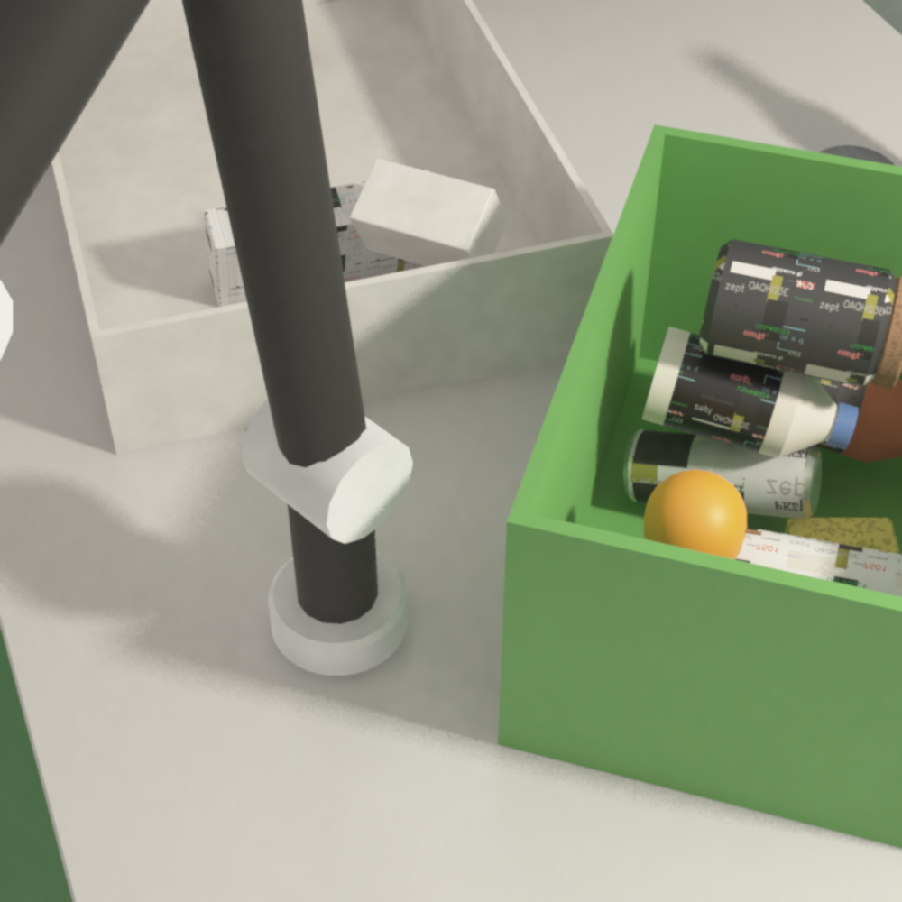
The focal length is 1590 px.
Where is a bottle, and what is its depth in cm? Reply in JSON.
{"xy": [742, 401], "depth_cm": 106.6}
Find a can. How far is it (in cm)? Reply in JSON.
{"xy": [740, 466], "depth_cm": 111.5}
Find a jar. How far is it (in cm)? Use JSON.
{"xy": [805, 315], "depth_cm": 100.9}
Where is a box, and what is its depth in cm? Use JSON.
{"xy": [427, 216], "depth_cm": 122.4}
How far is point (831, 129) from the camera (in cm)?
152.8
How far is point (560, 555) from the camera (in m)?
0.89
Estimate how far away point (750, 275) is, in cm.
101.9
